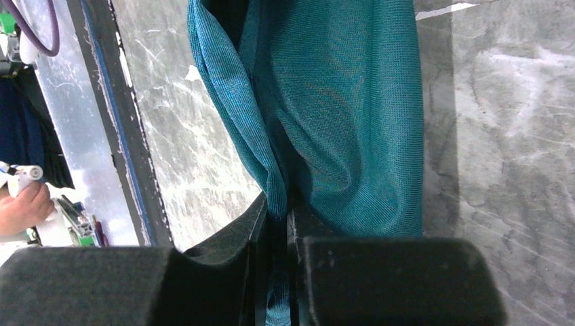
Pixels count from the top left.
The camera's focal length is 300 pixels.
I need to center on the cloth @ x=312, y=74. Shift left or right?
right
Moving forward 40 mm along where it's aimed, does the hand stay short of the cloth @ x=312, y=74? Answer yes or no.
No
